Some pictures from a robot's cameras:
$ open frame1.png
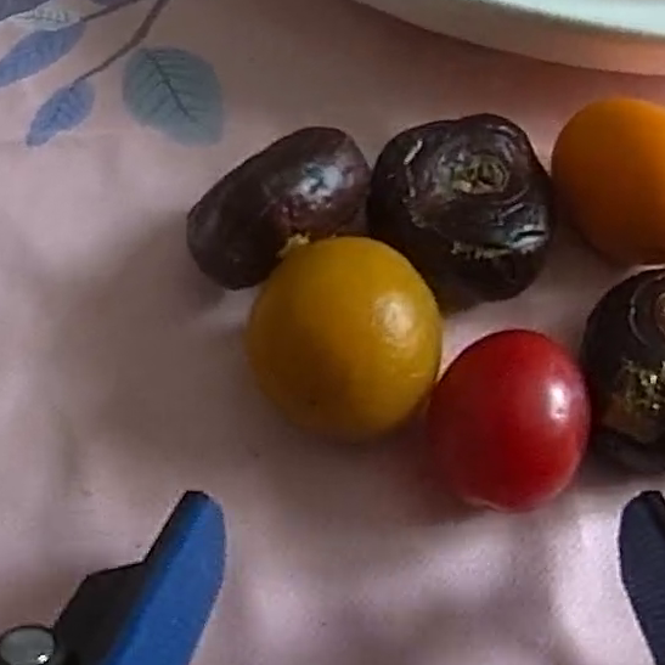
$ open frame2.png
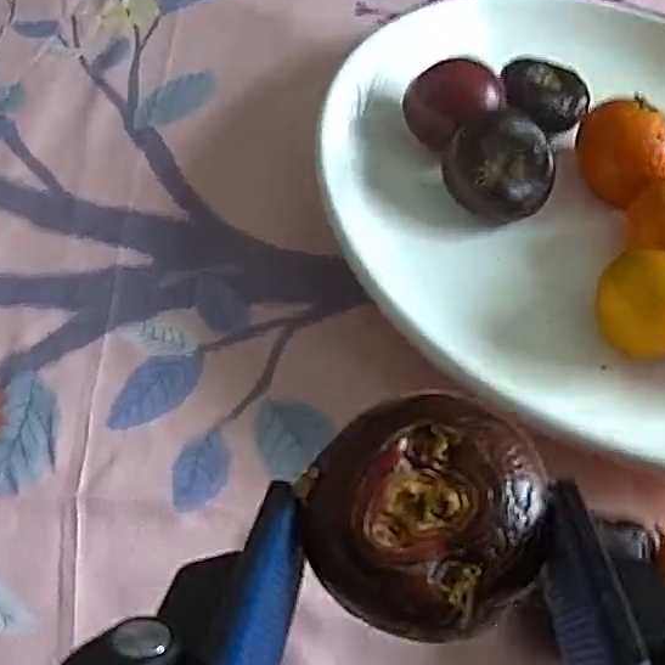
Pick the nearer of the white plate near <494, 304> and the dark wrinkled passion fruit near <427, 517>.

The dark wrinkled passion fruit.

